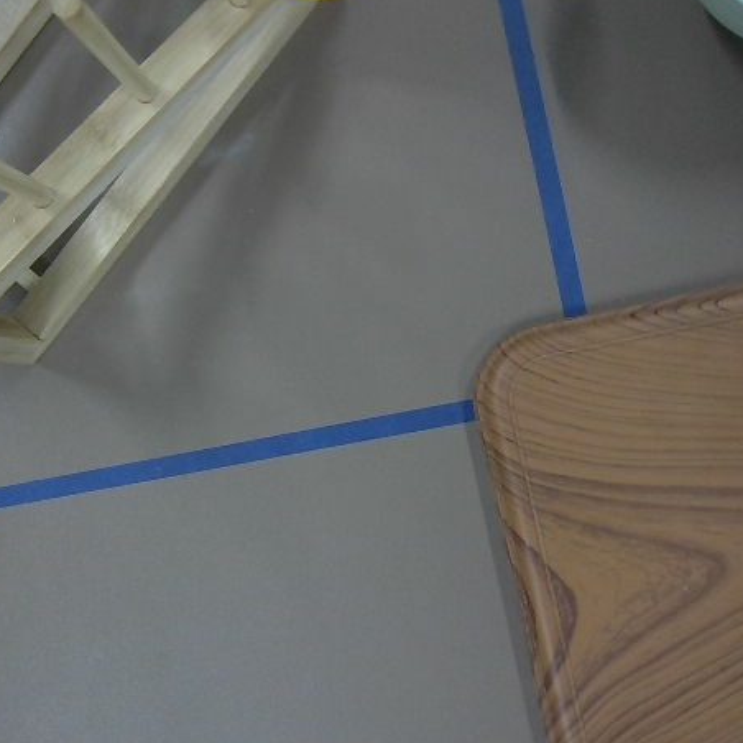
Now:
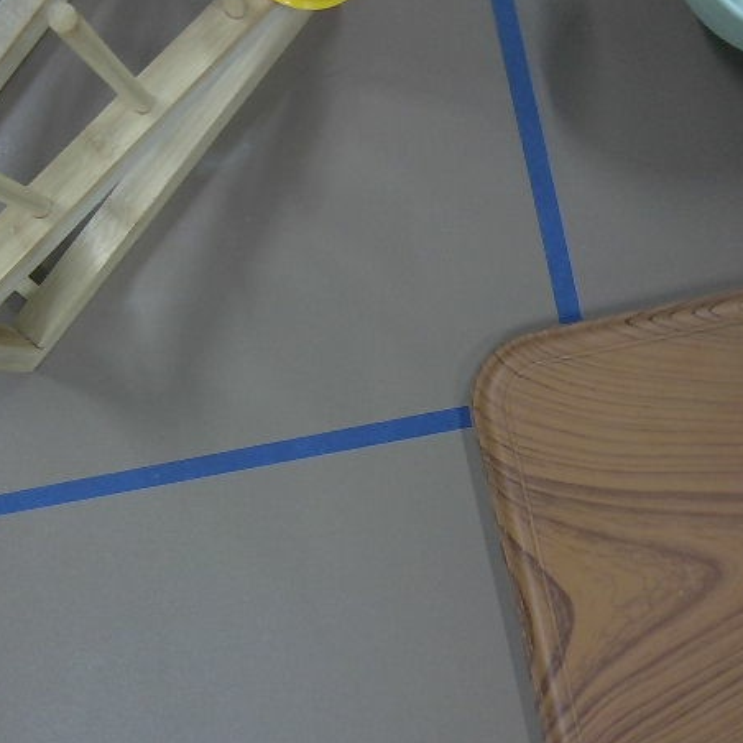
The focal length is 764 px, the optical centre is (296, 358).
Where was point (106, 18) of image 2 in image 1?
[108, 8]
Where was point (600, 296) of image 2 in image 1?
[605, 289]
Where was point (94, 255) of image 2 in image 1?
[96, 247]
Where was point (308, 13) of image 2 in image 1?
[312, 3]
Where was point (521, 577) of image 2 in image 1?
[525, 572]
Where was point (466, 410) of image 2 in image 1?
[469, 403]
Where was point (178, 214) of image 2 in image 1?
[180, 205]
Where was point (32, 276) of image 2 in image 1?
[33, 268]
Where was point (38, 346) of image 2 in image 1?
[39, 337]
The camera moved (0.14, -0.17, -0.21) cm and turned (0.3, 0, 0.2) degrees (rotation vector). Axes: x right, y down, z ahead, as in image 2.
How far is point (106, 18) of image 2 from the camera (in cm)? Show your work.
In image 1: (108, 8)
Lens distortion: small
Corrected for the turn = (108, 8) rotated by (-0.3, 0, -0.2) degrees = (107, 13)
Shift in y = 13 - 18 = -5 px, too small to triangulate
Depth by eye ≈ 37.7 cm
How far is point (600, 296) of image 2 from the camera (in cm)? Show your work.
In image 1: (605, 289)
Lens distortion: small
Corrected for the turn = (605, 289) rotated by (-0.3, 0, -0.2) degrees = (605, 292)
Shift in x = 605 - 600 = 5 px, too small to triangulate
Depth by eye ≈ 34.5 cm
